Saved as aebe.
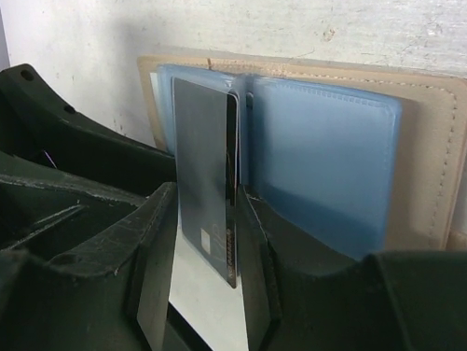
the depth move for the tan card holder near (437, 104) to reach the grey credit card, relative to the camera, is farther
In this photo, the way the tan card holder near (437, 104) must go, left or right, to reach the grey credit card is left.
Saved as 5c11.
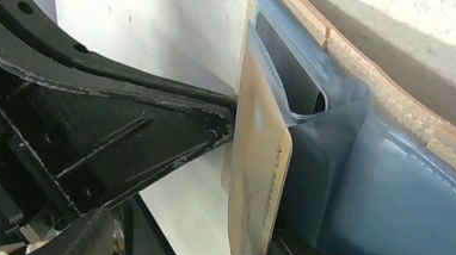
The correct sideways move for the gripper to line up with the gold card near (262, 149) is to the right.
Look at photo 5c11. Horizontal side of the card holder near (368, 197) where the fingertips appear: left
